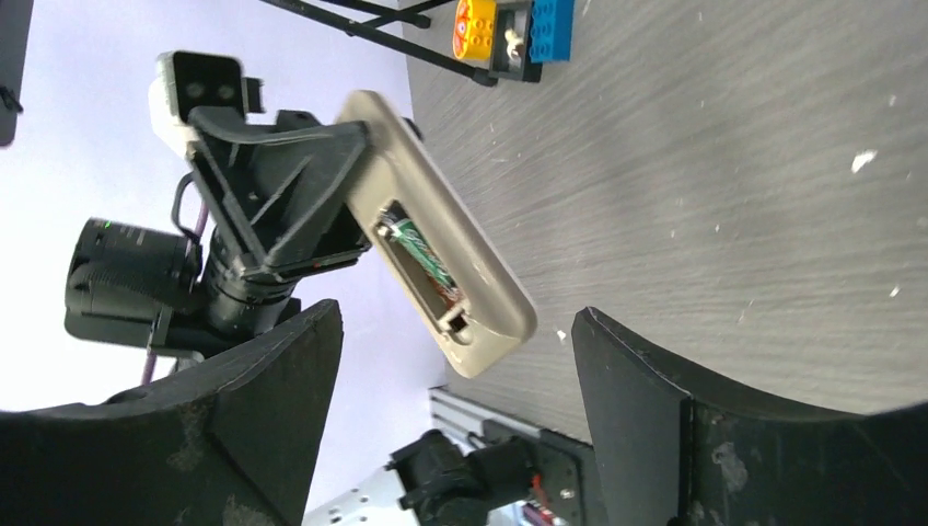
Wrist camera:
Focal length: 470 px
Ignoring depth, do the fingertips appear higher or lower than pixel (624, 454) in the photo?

The fingertips are higher in the photo.

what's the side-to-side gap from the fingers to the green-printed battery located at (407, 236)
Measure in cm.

2.1 cm left or so.

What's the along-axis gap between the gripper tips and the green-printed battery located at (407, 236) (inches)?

Around 2.0 in forward.

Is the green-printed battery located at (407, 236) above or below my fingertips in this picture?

In the picture, the green-printed battery located at (407, 236) is above the fingertips.

